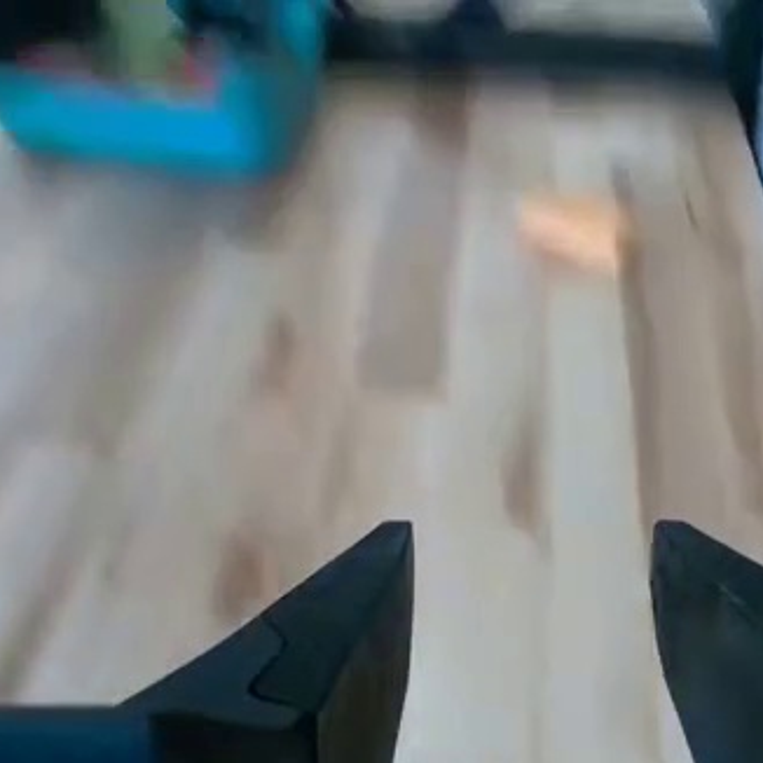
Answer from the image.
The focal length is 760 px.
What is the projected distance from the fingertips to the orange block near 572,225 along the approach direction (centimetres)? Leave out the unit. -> 38.4
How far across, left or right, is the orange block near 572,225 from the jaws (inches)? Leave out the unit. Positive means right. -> +2.0
